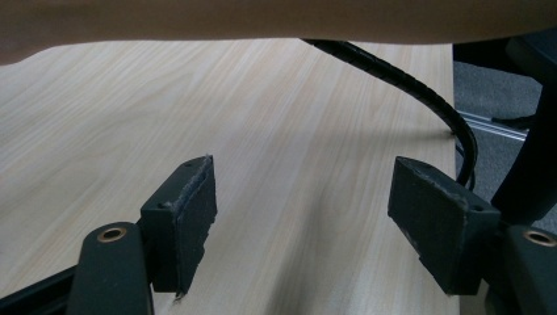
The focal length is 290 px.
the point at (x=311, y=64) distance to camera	283 mm.
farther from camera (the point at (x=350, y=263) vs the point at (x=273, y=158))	The point at (x=273, y=158).
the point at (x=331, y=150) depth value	213 mm.
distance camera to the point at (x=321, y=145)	216 mm.
